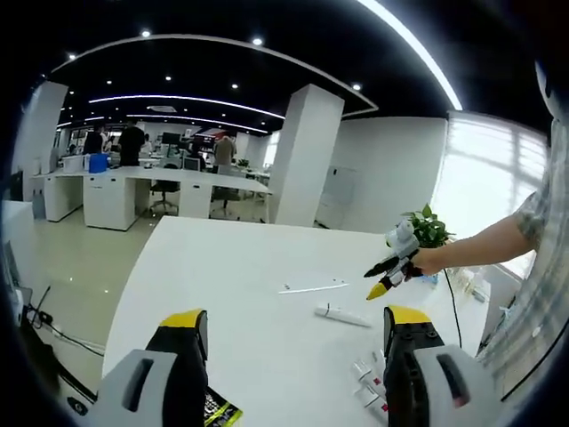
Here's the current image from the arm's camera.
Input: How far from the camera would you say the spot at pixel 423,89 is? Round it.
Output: 156 centimeters or so.
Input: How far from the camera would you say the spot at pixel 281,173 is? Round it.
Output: 280 centimeters or so.
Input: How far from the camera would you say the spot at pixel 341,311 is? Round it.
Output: 46 centimeters or so.
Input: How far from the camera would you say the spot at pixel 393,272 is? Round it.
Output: 38 centimeters or so.
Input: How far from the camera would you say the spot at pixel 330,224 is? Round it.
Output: 367 centimeters or so.
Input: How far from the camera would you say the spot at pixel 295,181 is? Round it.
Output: 276 centimeters or so.
